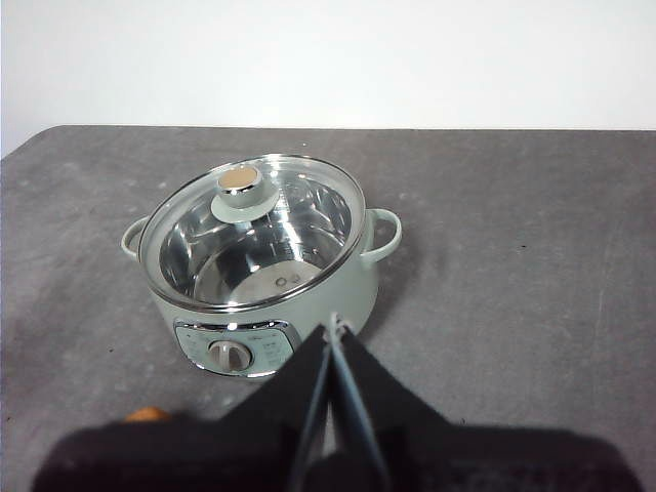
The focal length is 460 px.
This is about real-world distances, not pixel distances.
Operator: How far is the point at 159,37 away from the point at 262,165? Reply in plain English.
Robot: Taking depth into account, the point at 159,37 and the point at 262,165 are 464 millimeters apart.
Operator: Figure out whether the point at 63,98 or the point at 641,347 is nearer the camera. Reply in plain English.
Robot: Between the point at 641,347 and the point at 63,98, the one more in the foreground is the point at 641,347.
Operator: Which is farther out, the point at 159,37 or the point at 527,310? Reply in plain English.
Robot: As for the point at 159,37 and the point at 527,310, the farther away is the point at 159,37.
